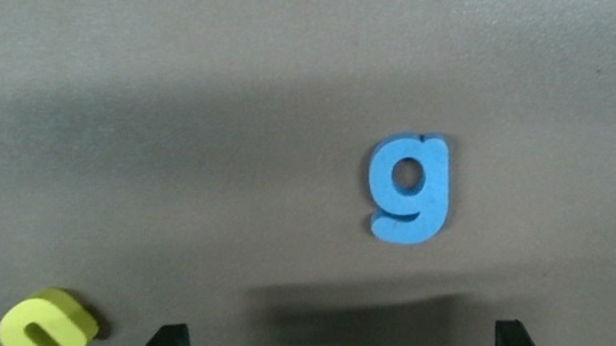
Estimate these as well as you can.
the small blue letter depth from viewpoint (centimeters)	16.0
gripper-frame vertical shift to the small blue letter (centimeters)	3.6 up
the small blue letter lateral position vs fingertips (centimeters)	2.0 to the right
